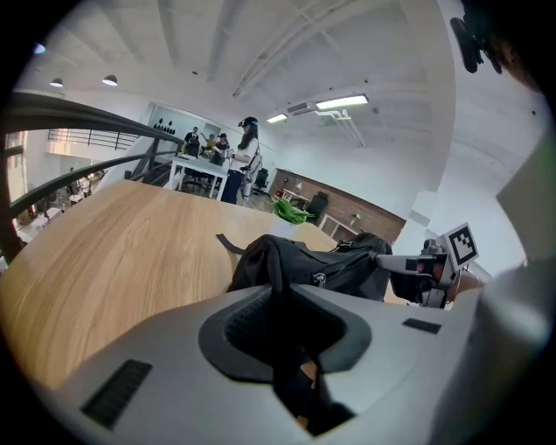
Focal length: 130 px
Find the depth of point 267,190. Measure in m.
I'd say 6.067 m.
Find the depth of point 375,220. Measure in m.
I'd say 2.544 m.
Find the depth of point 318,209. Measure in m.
I'd say 3.525 m.
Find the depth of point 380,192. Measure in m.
I'd say 2.441 m.
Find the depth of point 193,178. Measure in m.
I'd say 2.874 m.
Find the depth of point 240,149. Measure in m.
I'd say 1.693 m.
